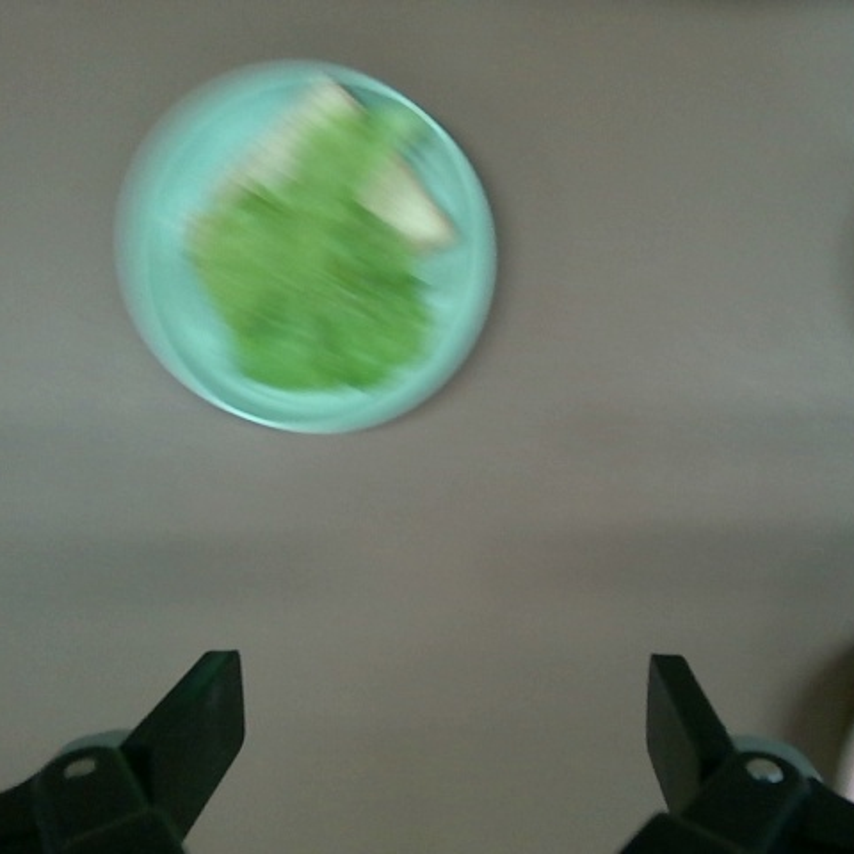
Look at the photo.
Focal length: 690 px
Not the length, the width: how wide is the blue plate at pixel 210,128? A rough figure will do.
About 9 in.
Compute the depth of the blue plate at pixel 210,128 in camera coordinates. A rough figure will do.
About 15 in from the camera.
